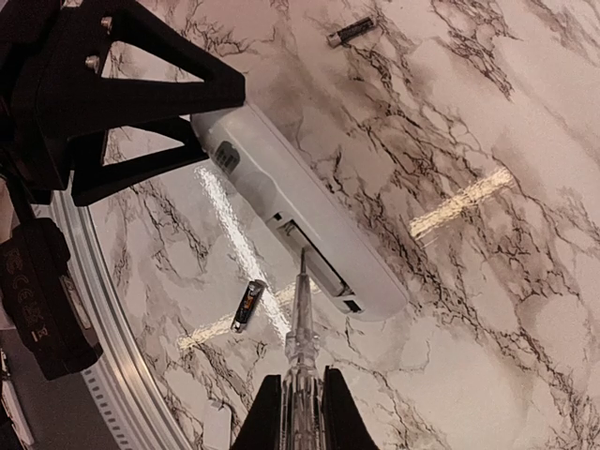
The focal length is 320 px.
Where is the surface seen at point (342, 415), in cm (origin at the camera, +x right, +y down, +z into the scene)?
(1.2, 4.6, 6.7)

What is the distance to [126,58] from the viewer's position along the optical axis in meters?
0.300

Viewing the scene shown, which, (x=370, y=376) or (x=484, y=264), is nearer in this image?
(x=484, y=264)

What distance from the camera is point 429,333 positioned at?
0.652 feet

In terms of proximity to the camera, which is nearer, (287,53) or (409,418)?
(409,418)

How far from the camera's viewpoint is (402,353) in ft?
0.668

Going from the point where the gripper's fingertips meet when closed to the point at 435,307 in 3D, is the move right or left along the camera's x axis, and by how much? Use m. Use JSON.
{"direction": "right", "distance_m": 0.094}

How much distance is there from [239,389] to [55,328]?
0.643 feet

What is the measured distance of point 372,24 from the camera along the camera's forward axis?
0.698 ft

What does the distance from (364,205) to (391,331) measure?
89 mm

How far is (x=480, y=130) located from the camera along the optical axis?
191mm

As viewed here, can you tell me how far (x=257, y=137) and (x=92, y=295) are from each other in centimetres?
28.9

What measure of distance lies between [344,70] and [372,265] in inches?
6.18

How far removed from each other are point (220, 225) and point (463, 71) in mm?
219

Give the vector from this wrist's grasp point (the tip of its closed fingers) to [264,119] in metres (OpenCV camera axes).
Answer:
(-0.014, -0.096, 0.041)

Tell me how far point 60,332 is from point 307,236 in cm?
10.3

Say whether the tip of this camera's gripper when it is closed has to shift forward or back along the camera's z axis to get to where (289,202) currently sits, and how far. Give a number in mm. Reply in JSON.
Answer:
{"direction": "forward", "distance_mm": 40}

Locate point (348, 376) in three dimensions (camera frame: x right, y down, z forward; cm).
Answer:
(4.0, 11.2, 21.5)

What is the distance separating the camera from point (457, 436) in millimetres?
186

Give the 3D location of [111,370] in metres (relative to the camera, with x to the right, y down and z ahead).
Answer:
(-0.199, 0.162, 0.290)

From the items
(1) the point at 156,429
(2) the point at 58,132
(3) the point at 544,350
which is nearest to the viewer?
(2) the point at 58,132

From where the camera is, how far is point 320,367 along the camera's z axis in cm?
22.1

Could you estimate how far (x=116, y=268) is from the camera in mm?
287

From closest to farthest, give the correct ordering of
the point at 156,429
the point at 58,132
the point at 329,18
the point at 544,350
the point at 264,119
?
the point at 58,132 < the point at 264,119 < the point at 544,350 < the point at 329,18 < the point at 156,429

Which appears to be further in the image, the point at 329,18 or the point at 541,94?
the point at 329,18

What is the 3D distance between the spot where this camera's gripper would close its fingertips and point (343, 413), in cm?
2.8

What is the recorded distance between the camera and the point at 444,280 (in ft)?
0.647
